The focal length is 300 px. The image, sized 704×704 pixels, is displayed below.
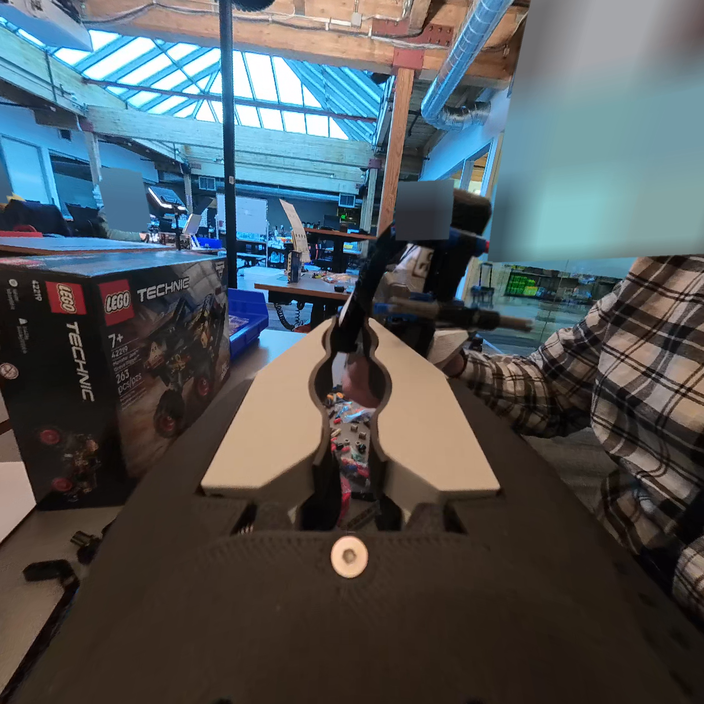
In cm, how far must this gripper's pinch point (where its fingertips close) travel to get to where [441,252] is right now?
14.7

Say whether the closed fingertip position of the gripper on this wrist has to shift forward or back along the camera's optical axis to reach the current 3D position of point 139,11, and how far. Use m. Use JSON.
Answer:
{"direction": "forward", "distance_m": 2.962}

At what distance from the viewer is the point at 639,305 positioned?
1.000 feet

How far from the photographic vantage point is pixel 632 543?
10.51 inches

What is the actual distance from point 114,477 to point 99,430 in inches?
1.78

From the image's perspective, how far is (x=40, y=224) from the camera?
8.387 feet

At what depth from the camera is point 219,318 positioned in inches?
16.27

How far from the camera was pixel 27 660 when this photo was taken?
152 mm

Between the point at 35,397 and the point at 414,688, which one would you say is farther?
the point at 35,397

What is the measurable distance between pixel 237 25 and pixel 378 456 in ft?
16.06

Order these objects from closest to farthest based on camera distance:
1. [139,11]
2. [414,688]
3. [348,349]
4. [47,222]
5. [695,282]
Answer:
1. [414,688]
2. [348,349]
3. [695,282]
4. [47,222]
5. [139,11]

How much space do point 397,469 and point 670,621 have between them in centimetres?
27.6

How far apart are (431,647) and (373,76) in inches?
199.29

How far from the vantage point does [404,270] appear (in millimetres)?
282

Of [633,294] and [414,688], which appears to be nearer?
[414,688]

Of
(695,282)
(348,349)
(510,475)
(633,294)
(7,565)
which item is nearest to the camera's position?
(510,475)

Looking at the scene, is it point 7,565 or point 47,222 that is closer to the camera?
point 7,565

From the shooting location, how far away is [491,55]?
3322mm

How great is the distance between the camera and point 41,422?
212 millimetres

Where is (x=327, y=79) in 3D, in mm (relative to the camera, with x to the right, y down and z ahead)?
(-417, -4593, 4976)

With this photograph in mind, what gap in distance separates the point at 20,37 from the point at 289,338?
752.5cm

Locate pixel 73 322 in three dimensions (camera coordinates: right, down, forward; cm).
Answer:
(-18.2, -1.9, 19.3)

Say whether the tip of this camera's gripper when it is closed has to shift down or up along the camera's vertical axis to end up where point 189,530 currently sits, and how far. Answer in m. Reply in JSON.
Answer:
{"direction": "down", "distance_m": 0.050}

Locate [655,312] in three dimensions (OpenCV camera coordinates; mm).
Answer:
(293, -38, 286)

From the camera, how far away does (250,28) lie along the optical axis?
10.549 feet

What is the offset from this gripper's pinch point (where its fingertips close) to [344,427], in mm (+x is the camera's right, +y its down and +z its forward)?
(-10, 115, 235)

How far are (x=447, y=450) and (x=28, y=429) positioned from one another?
295 mm
